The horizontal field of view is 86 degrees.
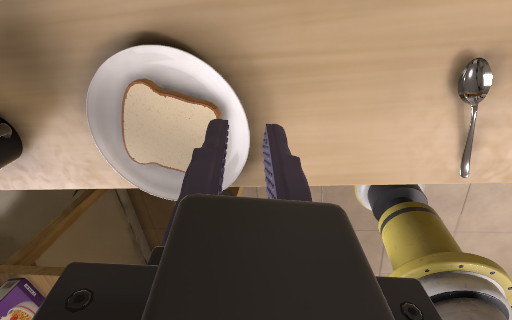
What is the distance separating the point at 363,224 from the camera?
4.758ft

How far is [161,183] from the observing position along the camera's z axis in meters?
0.38

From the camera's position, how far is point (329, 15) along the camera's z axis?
0.869 ft

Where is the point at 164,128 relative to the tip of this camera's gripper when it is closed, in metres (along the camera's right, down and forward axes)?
(-0.102, -0.022, 0.159)

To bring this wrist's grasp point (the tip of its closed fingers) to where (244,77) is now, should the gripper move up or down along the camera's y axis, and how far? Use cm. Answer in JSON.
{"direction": "up", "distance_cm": 7.5}

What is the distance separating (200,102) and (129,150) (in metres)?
0.12

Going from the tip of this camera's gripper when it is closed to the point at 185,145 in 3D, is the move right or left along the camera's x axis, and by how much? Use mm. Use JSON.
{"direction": "left", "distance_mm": 79}

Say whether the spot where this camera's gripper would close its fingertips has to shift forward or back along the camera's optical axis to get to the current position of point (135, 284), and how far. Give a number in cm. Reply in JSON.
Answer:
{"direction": "back", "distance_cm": 11.1}

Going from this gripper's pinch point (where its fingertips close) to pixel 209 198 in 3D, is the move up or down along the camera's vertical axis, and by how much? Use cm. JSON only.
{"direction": "down", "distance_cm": 2.3}

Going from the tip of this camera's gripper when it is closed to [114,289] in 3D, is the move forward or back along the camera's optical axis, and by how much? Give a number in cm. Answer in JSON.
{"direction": "back", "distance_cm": 11.2}

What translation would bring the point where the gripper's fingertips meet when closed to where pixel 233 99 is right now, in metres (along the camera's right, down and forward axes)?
(-0.018, -0.050, 0.131)

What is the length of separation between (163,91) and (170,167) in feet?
0.32

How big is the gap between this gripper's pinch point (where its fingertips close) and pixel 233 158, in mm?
175

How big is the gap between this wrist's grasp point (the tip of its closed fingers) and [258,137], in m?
0.17

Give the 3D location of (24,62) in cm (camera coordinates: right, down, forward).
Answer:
(-27.7, -11.7, 33.0)

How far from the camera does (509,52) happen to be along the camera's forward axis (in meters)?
0.26

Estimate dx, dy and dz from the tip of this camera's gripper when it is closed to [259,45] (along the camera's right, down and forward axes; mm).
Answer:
(10, -103, 118)

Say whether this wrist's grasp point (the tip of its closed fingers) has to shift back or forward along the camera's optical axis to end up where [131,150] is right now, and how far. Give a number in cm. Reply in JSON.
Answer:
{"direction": "forward", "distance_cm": 18.1}

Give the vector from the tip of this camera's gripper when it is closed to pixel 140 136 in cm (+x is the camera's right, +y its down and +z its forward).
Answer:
(-13.5, -1.3, 16.9)

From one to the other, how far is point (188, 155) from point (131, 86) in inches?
3.93
